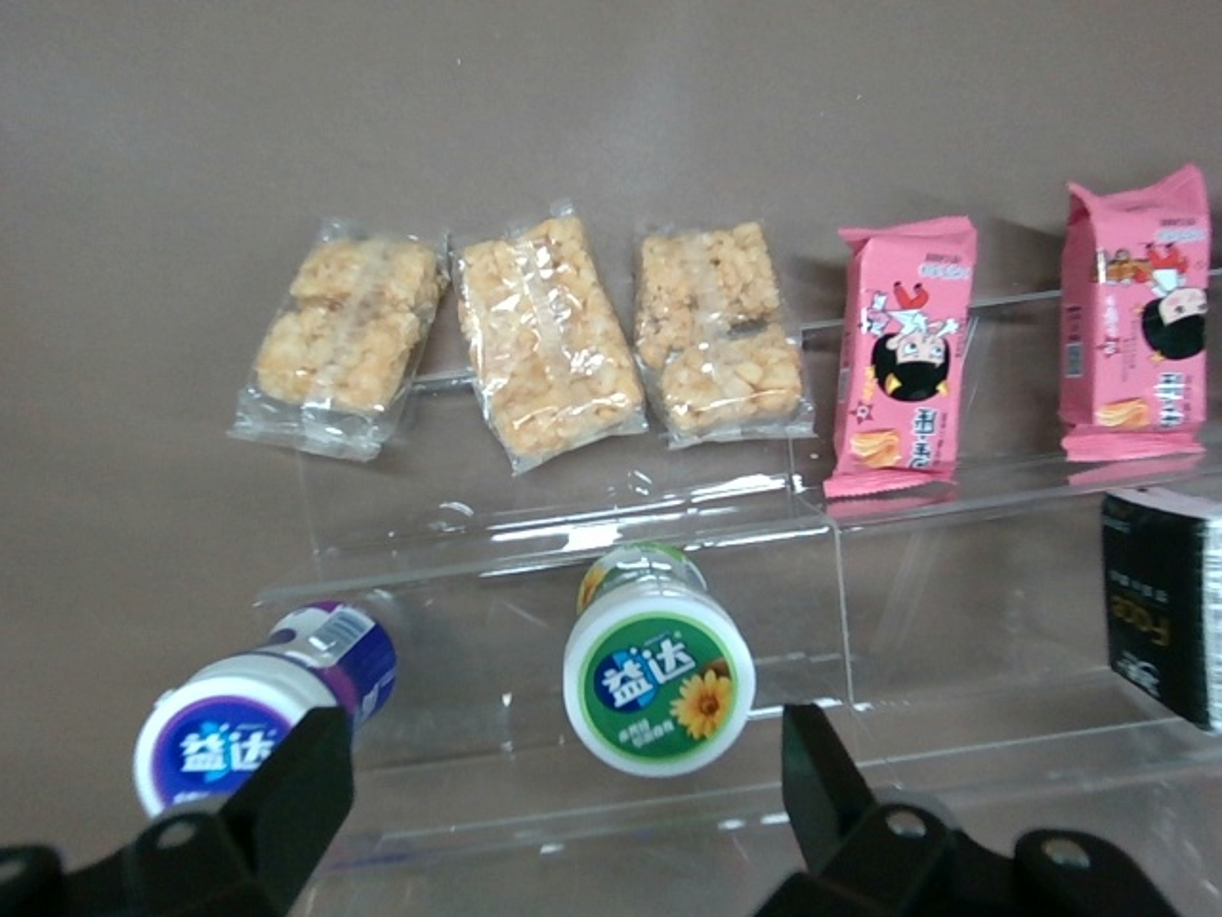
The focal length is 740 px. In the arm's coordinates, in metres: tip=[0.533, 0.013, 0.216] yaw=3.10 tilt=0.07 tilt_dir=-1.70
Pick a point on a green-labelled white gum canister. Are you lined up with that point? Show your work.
Green-labelled white gum canister: pixel (657, 661)
Spot straight below the gripper: (585, 631)
Error right in the image ~ 0.020 m
Error up in the image ~ -0.008 m
Image right, in the arm's axes = (cos(yaw), sin(yaw)) = (cos(3.10), sin(3.10)) = (-0.999, 0.042)
Image up, in the arm's axes = (-sin(yaw), cos(yaw)) = (-0.042, -0.999)
Move = error right * image right + error up * image up = 0.020 * (-0.999, 0.042) + (-0.008) * (-0.042, -0.999) = (-0.020, 0.009) m
Goal = tip + move = (0.533, 0.013) + (-0.020, 0.009) = (0.513, 0.022) m
Length of the move = sqrt((-0.020)**2 + 0.009**2) = 0.022 m
Lined up (within 0.02 m)? 0.022 >= 0.02, so no
